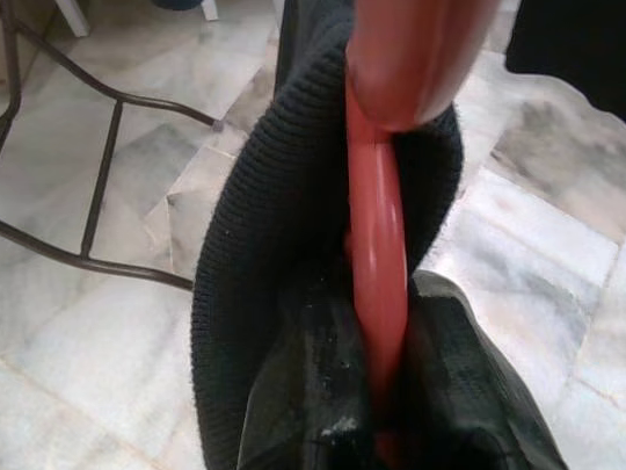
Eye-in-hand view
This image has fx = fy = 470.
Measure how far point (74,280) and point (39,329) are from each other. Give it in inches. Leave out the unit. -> 4.2
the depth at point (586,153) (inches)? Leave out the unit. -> 39.8
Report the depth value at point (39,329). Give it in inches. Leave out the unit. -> 34.8
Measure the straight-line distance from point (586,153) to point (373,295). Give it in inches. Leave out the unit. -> 44.4
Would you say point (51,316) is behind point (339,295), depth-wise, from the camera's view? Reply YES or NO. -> YES
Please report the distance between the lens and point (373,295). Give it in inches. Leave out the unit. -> 2.6
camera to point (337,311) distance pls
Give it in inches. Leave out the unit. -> 2.7
